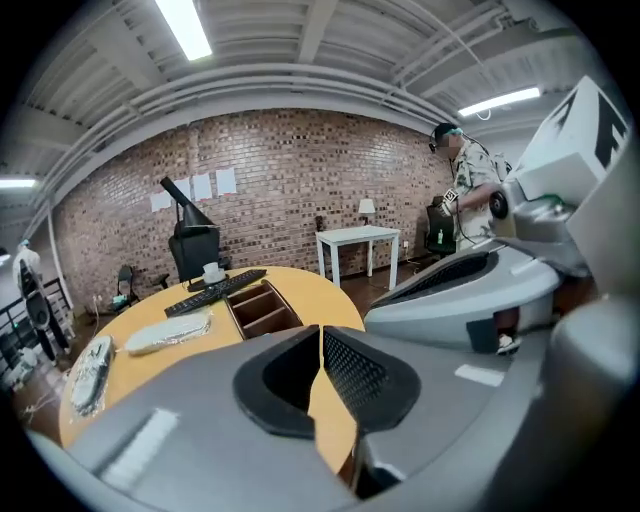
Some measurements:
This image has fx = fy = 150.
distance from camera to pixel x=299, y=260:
6.4 ft
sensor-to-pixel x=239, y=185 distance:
5.0 ft
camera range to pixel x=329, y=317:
1.2 ft
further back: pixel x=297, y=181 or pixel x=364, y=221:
pixel x=364, y=221
